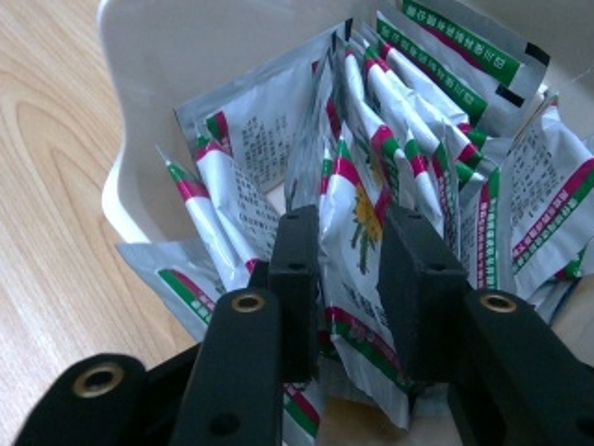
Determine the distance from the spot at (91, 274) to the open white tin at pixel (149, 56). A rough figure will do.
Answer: 10 centimeters
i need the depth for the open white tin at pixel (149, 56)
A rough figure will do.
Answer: 11 centimeters
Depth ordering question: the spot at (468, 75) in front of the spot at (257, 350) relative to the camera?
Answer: no
